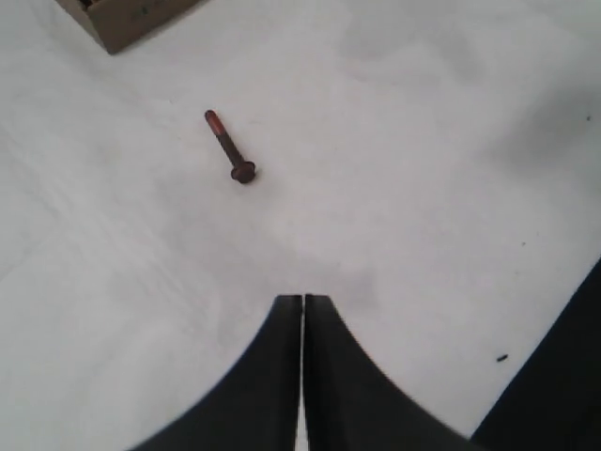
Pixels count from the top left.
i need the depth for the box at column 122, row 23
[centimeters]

~39.4 centimeters

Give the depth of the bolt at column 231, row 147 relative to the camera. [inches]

~14.3 inches

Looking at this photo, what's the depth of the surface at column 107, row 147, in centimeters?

~37.7 centimeters

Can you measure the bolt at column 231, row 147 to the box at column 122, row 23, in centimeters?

~14.7 centimeters

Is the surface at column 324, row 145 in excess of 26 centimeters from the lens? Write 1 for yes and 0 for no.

1

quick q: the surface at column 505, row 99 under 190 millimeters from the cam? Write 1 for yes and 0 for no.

0

